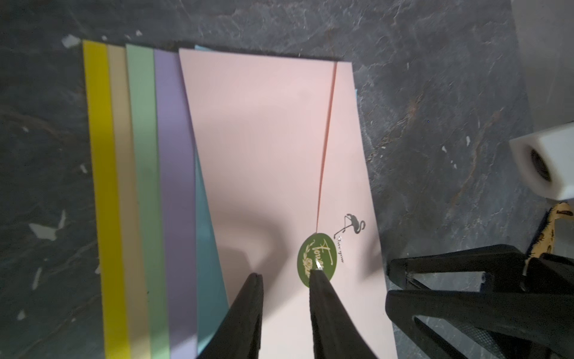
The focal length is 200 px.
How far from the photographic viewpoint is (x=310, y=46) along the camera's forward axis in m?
0.134

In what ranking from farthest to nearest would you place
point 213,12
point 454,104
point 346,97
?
point 454,104, point 346,97, point 213,12

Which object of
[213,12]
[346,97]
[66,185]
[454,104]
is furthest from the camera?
[454,104]

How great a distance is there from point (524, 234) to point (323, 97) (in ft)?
1.129

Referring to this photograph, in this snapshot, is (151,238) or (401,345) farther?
(401,345)

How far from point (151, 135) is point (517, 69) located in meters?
0.447

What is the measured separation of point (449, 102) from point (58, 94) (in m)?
0.290

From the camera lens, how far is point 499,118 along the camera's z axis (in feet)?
0.825

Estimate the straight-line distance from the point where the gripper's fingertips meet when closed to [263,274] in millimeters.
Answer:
22

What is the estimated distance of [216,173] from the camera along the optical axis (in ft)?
0.340

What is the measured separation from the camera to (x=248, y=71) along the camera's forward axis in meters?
0.113

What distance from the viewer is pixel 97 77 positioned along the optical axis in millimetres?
86

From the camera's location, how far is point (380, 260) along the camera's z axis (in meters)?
0.153

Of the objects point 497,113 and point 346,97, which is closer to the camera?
point 346,97

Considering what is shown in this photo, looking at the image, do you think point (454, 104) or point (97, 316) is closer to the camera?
point (97, 316)

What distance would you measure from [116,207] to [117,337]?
53 millimetres

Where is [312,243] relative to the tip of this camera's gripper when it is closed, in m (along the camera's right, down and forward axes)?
(0.016, -0.008, 0.030)

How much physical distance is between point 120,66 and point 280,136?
0.080m

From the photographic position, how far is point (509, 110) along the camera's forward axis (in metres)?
0.265

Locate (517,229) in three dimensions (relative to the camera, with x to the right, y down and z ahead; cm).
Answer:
(29.5, 6.9, 25.7)

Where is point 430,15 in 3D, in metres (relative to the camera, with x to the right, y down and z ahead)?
(0.143, -0.145, 0.198)

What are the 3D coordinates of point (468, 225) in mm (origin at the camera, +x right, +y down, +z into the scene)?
(190, 53, 210)

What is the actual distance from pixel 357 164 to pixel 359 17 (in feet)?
0.352

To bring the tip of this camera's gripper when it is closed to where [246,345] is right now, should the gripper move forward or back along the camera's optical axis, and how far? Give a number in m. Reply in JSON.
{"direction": "back", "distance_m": 0.033}

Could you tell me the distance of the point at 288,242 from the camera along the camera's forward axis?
0.119 metres

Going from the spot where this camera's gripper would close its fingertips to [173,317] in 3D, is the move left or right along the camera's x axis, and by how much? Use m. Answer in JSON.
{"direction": "left", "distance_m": 0.054}

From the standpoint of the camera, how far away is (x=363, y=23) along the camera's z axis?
6.19 inches
